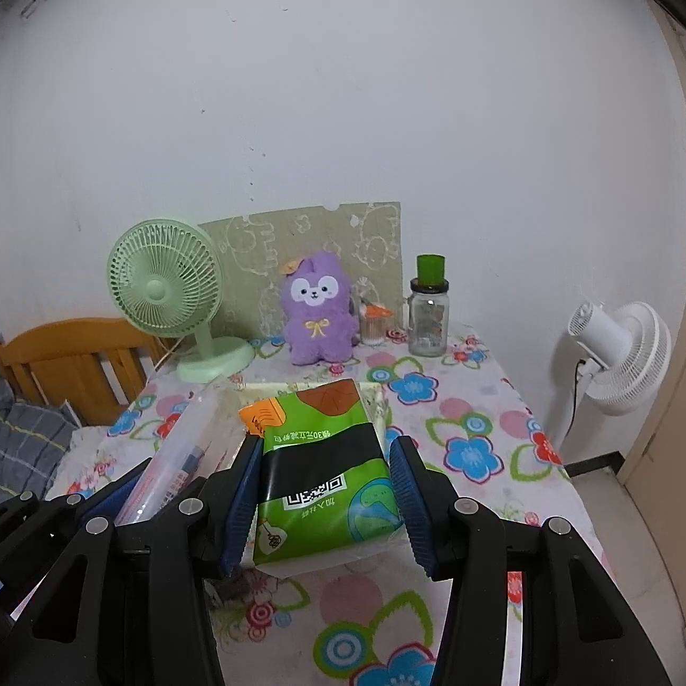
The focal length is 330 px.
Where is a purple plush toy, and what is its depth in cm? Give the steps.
Pixel: (317, 312)
Edge pixels: (283, 311), (350, 305)
Span in the image = sqrt((350 - 283)^2 + (311 - 305)^2) = 67 px
Actual span: about 12.8 cm
Distance = focal length * actual span / span in the image = 330 * 12.8 / 67 = 63.0 cm
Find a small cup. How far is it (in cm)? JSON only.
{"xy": [373, 322], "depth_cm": 63.1}
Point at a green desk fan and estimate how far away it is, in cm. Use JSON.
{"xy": [167, 296], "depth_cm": 46.6}
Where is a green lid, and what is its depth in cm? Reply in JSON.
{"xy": [430, 270], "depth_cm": 52.5}
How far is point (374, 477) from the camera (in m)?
0.10
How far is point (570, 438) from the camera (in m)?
0.91
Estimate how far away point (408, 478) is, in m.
0.09
